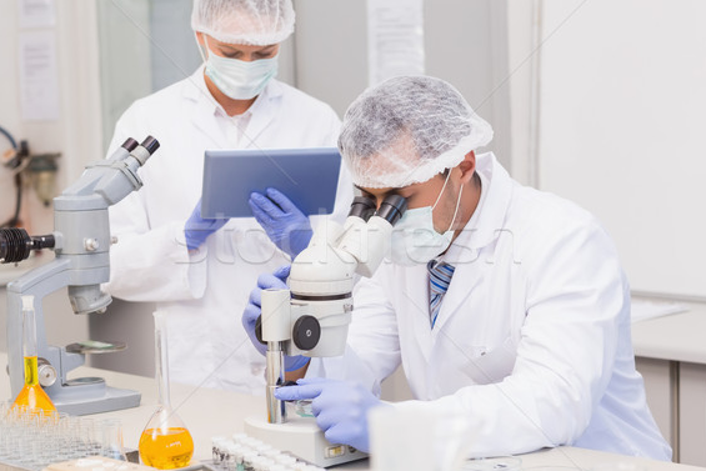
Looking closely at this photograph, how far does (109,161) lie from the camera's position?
1.82 metres

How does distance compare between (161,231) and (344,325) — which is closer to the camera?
(344,325)

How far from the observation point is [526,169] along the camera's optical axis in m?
3.03

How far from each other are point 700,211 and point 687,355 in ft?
1.93

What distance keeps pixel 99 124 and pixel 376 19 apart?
1144 mm

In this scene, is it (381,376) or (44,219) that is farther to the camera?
(44,219)

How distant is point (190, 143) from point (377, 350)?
907mm

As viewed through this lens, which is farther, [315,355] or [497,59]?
[497,59]

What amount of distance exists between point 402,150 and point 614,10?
1.46 metres

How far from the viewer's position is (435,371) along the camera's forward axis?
1.80 m

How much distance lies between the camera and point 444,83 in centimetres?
169

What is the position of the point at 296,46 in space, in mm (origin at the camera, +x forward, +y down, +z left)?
(3723, -738, 220)

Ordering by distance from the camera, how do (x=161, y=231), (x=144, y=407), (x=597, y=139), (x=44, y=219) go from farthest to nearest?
(x=44, y=219) > (x=597, y=139) > (x=161, y=231) > (x=144, y=407)

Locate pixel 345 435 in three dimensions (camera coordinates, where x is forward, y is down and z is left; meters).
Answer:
(1.37, 0.29, 0.01)

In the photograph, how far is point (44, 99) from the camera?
378 centimetres

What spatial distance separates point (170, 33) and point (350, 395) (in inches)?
104

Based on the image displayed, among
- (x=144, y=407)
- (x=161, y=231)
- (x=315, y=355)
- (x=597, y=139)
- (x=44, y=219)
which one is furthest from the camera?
(x=44, y=219)

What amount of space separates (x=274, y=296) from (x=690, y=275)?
1.73 metres

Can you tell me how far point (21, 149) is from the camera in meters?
3.82

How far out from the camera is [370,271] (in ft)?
4.76

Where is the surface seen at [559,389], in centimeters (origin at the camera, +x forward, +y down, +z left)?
(147, 24, -32)

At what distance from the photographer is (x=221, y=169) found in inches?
82.7

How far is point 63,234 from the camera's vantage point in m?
1.75
